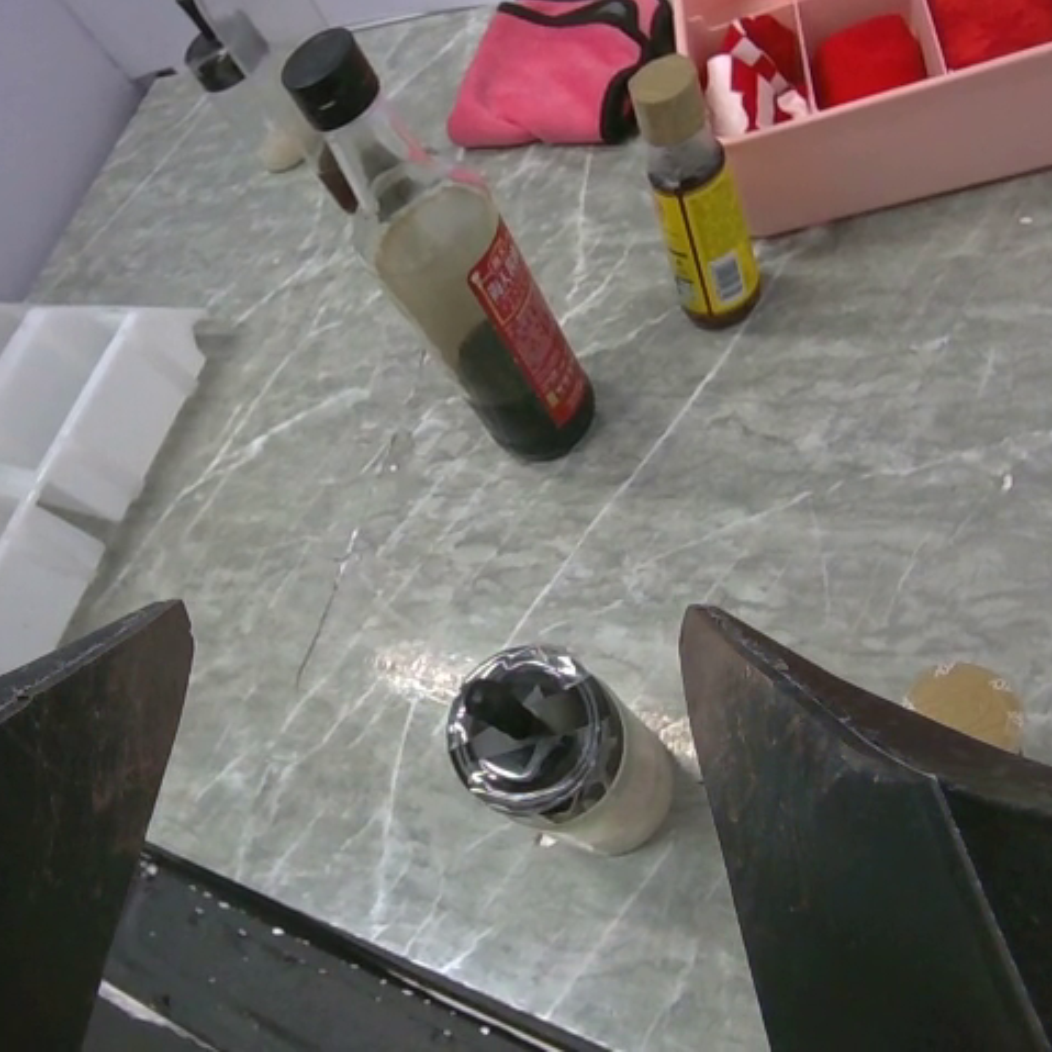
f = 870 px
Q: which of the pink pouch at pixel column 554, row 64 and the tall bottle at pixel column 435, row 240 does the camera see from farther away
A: pink pouch
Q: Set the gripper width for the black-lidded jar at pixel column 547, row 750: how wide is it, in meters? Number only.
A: 0.057
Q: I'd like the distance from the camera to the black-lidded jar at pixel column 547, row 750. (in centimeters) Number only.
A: 30.3
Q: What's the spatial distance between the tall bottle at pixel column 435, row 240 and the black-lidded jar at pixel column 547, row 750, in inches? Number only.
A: 8.3
